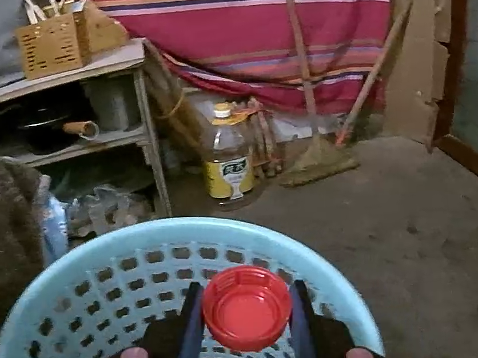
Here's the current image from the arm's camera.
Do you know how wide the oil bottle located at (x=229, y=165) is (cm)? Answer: 13.8
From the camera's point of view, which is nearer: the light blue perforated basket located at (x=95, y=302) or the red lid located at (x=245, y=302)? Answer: red lid
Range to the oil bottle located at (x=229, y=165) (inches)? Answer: 42.3
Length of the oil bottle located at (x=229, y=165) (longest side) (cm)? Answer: 34.3
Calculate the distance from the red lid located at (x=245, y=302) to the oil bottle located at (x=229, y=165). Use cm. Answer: 96.8
